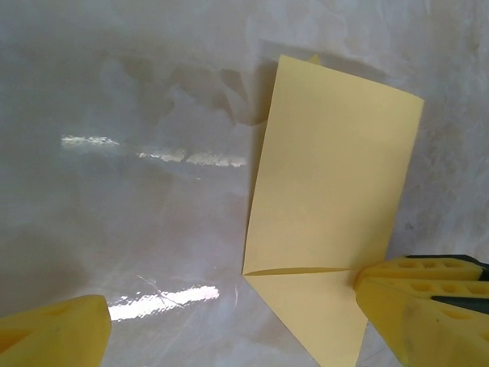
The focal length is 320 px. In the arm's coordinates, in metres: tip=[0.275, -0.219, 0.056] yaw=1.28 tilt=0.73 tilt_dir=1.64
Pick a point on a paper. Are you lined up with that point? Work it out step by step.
Paper: pixel (342, 129)
Going straight down, the gripper lands at: (185, 264)
Error right in the image ≈ 0.084 m
Error up in the image ≈ 0.052 m
Image right, in the arm's axes = (cos(yaw), sin(yaw)) = (cos(1.28), sin(1.28)) = (0.287, 0.958)
Image up, in the arm's axes = (-sin(yaw), cos(yaw)) = (-0.958, 0.287)
Move = error right × image right + error up × image up = 0.084 × (0.287, 0.958) + 0.052 × (-0.958, 0.287) = (-0.026, 0.095) m
Goal = tip + move = (0.275, -0.219) + (-0.026, 0.095) = (0.249, -0.124) m
Length of the move = √((-0.026)² + 0.095²) = 0.098 m
Lined up (within 0.02 m)? 0.098 ≥ 0.02, so no
